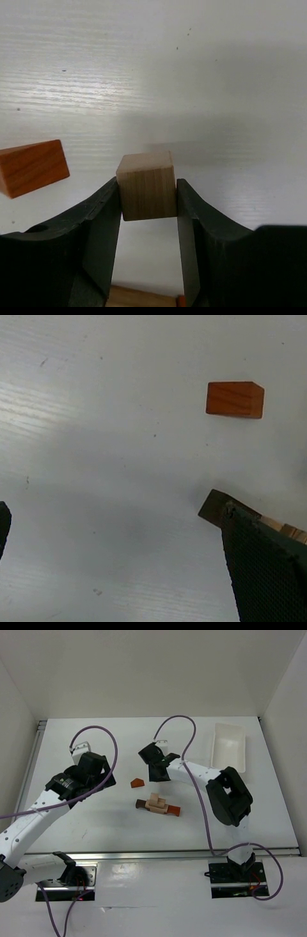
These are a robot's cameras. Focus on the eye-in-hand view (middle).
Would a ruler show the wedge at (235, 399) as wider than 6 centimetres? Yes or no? No
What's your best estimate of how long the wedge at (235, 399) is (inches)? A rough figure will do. 2 inches
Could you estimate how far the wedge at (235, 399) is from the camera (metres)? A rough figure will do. 0.33 metres
